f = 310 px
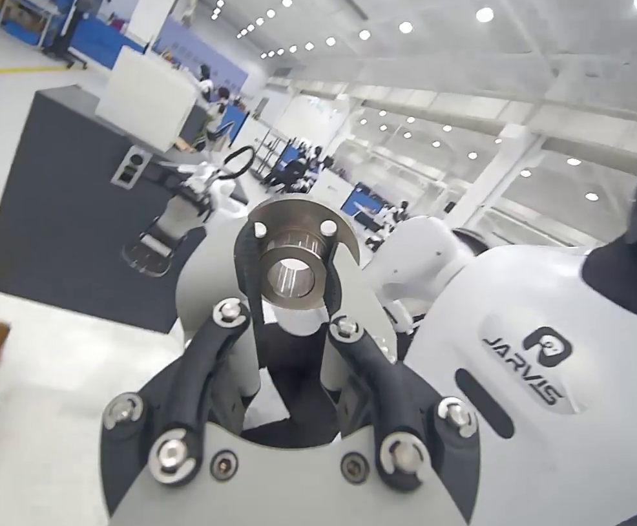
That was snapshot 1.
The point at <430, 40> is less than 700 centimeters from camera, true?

Yes

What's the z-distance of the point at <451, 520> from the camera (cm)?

5.6 centimeters

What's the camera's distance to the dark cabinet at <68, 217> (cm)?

96.3 centimeters

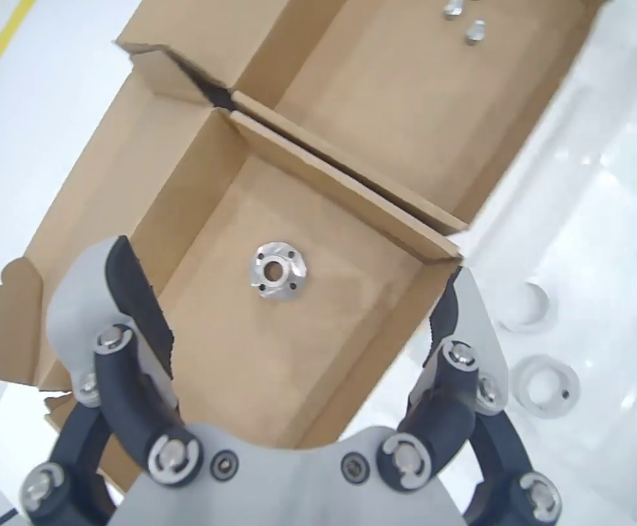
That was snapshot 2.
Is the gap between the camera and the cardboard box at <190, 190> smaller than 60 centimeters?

Yes

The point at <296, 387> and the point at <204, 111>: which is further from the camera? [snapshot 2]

The point at <296, 387>

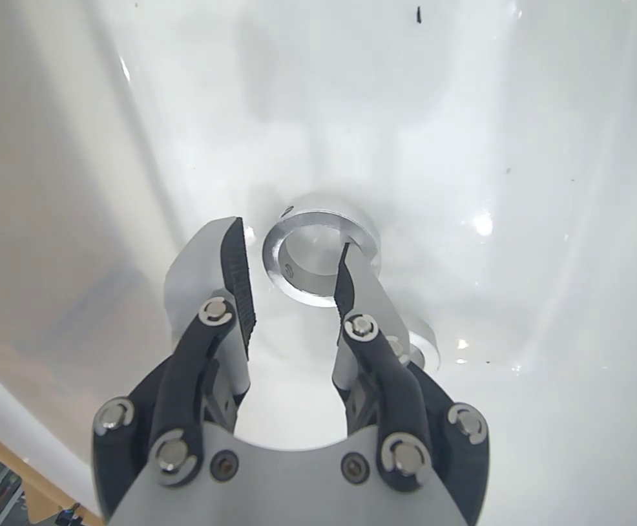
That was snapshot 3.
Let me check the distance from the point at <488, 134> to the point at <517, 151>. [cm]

1.3 centimeters

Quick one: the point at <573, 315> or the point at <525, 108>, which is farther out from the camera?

The point at <573, 315>

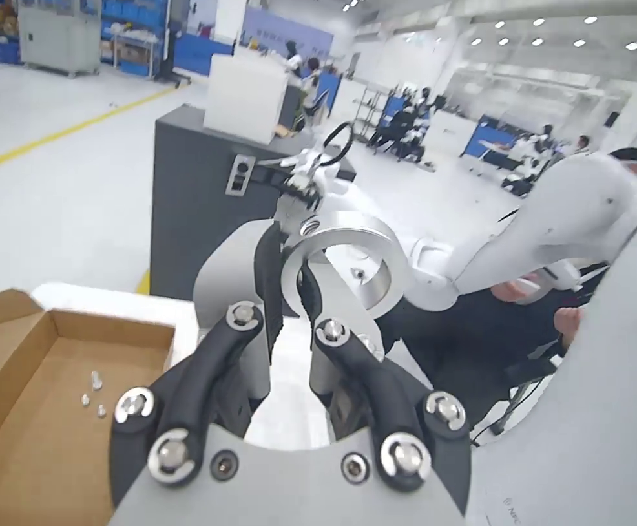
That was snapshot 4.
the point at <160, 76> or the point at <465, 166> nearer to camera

The point at <160, 76>

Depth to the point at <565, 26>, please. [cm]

505.3 centimeters

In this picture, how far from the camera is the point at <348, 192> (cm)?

56.8 centimeters

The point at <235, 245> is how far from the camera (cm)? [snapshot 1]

10.2 centimeters

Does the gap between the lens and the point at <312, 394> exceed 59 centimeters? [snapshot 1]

Yes

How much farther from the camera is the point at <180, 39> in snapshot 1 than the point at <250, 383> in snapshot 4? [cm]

542.3 centimeters

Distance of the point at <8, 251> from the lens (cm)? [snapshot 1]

96.3 centimeters

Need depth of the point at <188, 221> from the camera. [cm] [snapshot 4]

118.8 centimeters

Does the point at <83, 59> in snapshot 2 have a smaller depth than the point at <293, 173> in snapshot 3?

No

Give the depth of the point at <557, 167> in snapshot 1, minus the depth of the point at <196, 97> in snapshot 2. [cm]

439.1 centimeters

